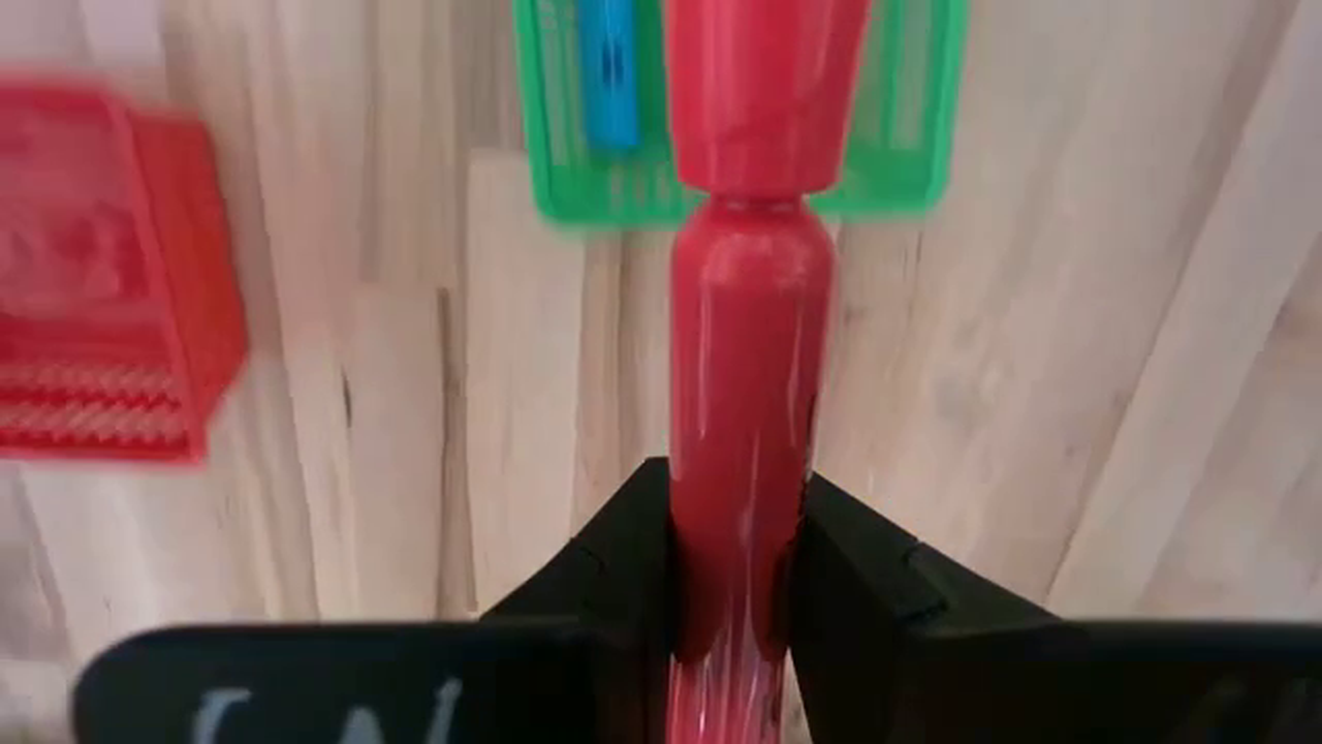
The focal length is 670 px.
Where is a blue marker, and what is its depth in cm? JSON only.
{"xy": [608, 58], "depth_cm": 20.7}
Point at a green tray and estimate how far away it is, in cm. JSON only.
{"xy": [600, 189], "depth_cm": 20.3}
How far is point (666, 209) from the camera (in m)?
0.19
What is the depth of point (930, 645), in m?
0.05
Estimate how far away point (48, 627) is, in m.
0.30
